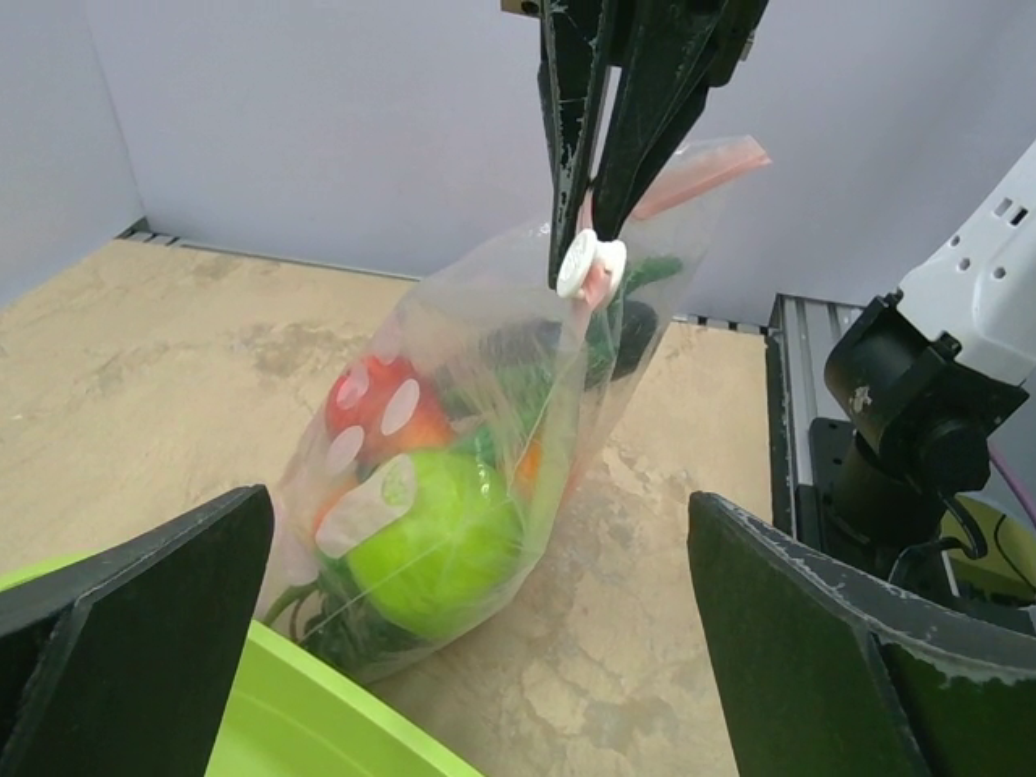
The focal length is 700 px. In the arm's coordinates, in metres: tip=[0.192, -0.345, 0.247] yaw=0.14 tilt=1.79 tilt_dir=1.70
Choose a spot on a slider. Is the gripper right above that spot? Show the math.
Slider: pixel (580, 263)
Going straight down, the gripper lands: below the image
Offset right in the image ≈ 0.023 m
Offset up in the image ≈ 0.032 m
Image right, in the arm's axes = (cos(yaw), sin(yaw)) = (cos(0.14), sin(0.14)) = (0.990, 0.140)
Image up, in the arm's axes = (-sin(yaw), cos(yaw)) = (-0.140, 0.990)
Move = offset right * image right + offset up * image up = 0.023 * (0.990, 0.140) + 0.032 * (-0.140, 0.990) = (0.018, 0.035) m
Target = tip + move = (0.192, -0.345) + (0.018, 0.035) = (0.210, -0.310) m
Distance to move = sqrt(0.018^2 + 0.035^2) = 0.039 m
Lined up (within 0.02 m)? 0.039 >= 0.02, so no
